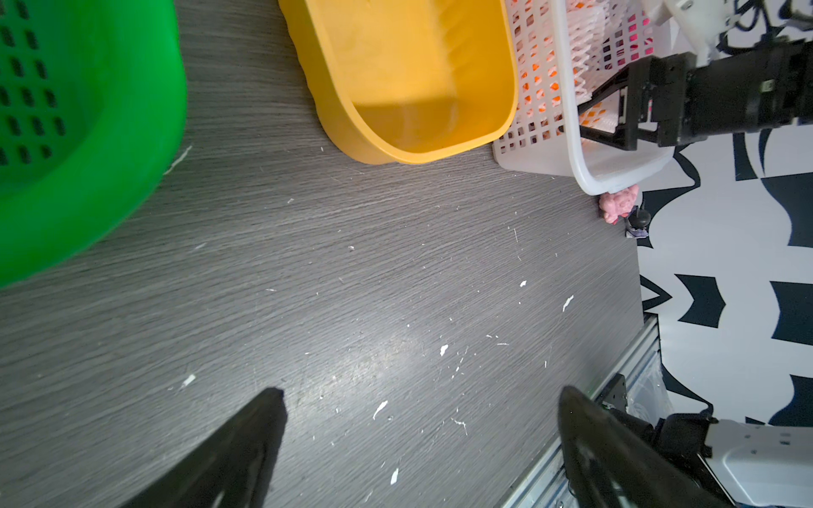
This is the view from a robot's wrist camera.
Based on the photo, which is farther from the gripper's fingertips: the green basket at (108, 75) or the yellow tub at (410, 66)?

yellow tub

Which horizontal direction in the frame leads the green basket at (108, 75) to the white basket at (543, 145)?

right

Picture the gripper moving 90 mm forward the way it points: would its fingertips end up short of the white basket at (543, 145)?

yes

